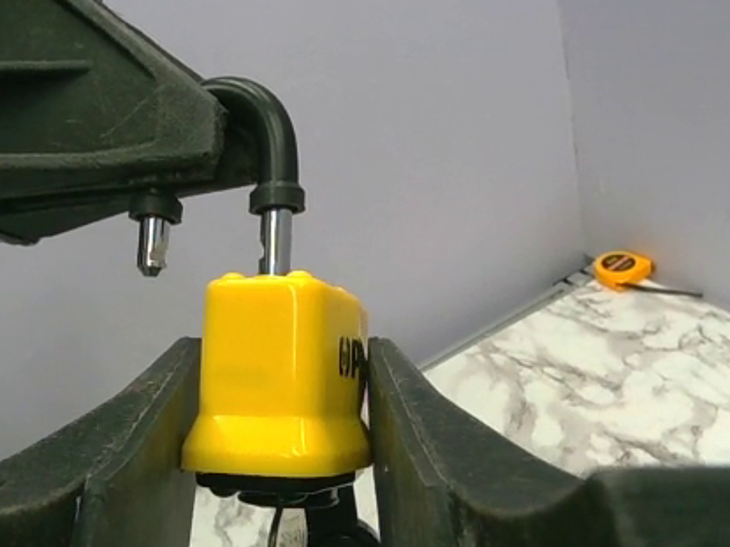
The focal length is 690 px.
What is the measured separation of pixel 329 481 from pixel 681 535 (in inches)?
3.67

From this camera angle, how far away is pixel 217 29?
62.5 centimetres

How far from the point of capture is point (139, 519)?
8.6 centimetres

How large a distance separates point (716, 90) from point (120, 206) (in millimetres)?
699

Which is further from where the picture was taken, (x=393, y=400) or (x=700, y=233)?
(x=700, y=233)

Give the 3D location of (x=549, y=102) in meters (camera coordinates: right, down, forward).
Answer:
(0.225, -0.209, 0.860)

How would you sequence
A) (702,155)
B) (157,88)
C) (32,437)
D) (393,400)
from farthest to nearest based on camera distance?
(702,155) > (32,437) > (157,88) > (393,400)

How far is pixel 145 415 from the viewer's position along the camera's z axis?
0.098 m

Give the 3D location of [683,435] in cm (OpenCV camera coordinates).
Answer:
(29.9, 15.2, 67.0)

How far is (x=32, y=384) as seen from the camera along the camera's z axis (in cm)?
65.9

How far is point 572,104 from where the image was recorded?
34.58 inches

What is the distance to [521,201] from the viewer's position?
89.4cm

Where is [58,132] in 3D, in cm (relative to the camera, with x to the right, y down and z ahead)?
(-6.3, -2.9, 13.8)

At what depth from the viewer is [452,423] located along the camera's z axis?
0.098m

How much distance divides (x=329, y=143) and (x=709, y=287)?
0.471m

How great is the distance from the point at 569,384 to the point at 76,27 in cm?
70.2

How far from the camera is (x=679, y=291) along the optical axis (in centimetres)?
85.1

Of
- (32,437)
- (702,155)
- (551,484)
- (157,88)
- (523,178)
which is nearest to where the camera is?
(551,484)

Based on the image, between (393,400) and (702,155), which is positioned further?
(702,155)

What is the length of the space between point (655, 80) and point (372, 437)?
2.431 feet

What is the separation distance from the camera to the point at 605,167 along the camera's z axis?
88.1 centimetres

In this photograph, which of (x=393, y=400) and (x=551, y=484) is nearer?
(x=551, y=484)

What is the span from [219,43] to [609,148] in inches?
19.41
